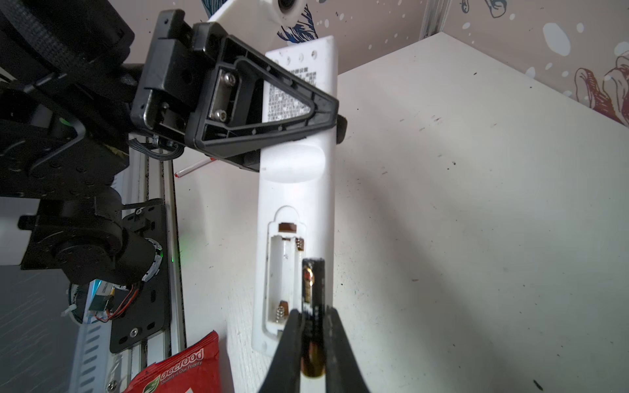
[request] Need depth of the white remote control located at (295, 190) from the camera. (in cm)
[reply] Maybe 12.8 centimeters.
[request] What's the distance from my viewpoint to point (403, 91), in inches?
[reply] I'd say 18.2 inches.
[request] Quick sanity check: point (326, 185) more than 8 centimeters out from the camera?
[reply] Yes
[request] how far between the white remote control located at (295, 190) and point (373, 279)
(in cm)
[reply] About 20.2 centimeters.
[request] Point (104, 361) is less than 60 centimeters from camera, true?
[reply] Yes
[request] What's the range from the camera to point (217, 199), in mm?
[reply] Point (217, 199) sits about 382 millimeters away.
